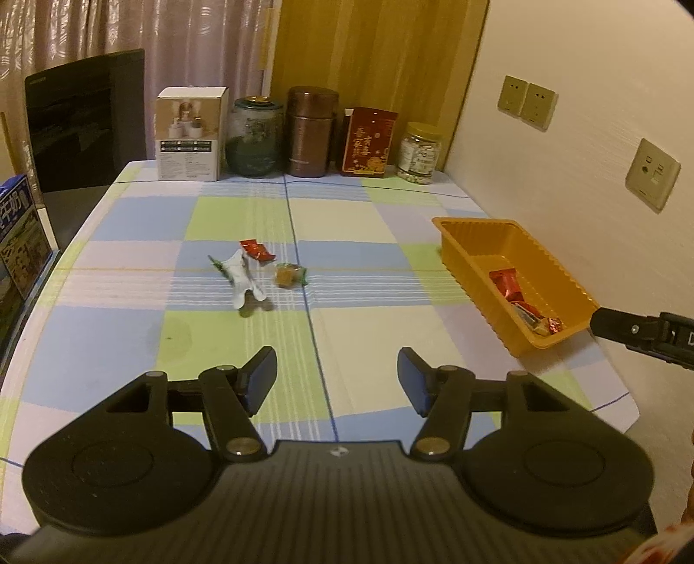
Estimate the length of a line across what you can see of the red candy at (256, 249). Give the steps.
Real span ≈ 5.3 cm
Edge pixels: (242, 240), (272, 260)
Span in pixels = √((272 − 242)² + (260 − 240)²) = 36 px
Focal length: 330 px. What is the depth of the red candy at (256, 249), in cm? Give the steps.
Distance = focal length × real span ÷ span in pixels = 330 × 5.3 ÷ 36 = 48.6 cm
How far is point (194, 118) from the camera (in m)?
0.530
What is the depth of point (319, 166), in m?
0.697
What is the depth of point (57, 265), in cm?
36.3
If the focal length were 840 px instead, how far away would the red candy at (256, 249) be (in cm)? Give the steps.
Distance = focal length × real span ÷ span in pixels = 840 × 5.3 ÷ 36 = 123.7 cm
